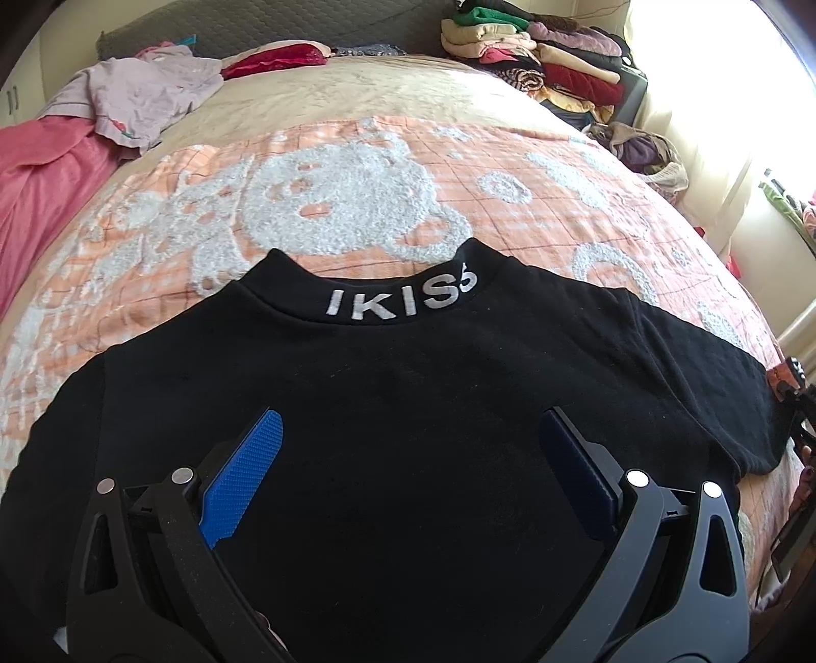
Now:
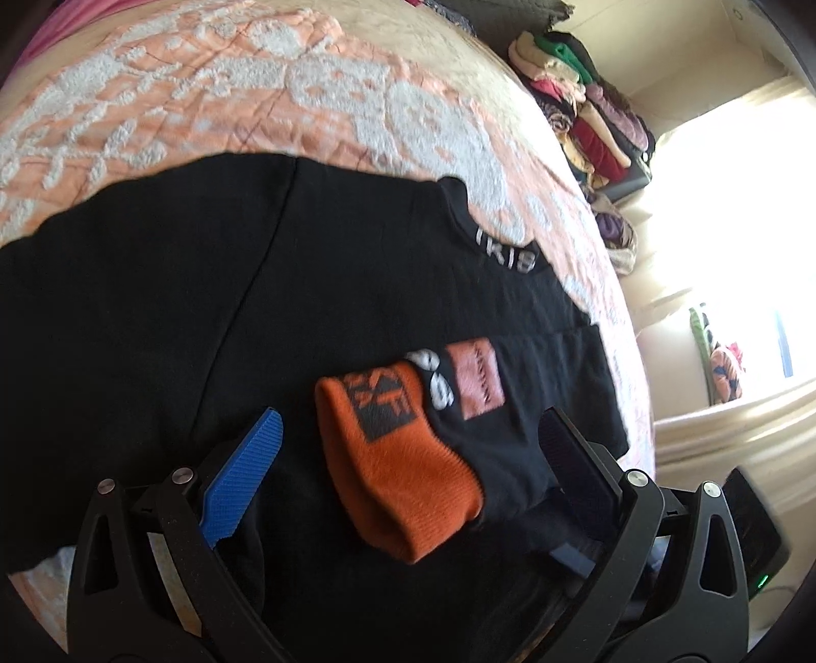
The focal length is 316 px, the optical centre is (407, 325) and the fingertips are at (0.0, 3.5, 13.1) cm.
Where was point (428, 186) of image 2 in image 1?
[225, 294]
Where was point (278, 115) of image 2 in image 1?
[122, 301]
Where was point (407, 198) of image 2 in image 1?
[201, 325]
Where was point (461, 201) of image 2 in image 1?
[285, 276]
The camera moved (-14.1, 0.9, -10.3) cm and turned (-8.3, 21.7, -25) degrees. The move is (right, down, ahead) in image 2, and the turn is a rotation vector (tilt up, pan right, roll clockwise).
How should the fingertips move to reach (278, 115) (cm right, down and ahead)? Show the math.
Same point in image 1: (122, 301)
Lens distortion: too large to triangulate
Depth ≈ 17.3 cm
Right of the camera ≈ -9.1 cm
Down from the camera ≈ -14.9 cm
From the fingertips = (right, down, depth) - fingertips = (-9.1, -14.9, 17.3) - (0.0, 3.5, 13.1) = (-9.1, -18.4, 4.2) cm
Is that point where the fingertips would close? no
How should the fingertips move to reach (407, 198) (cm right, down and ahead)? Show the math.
Same point in image 1: (201, 325)
Lens distortion: too large to triangulate
Depth ≈ 19.4 cm
Right of the camera ≈ 0.0 cm
Down from the camera ≈ -8.3 cm
From the fingertips = (right, down, depth) - fingertips = (0.0, -8.3, 19.4) - (0.0, 3.5, 13.1) = (0.0, -11.8, 6.3) cm
Is that point where the fingertips would close? no
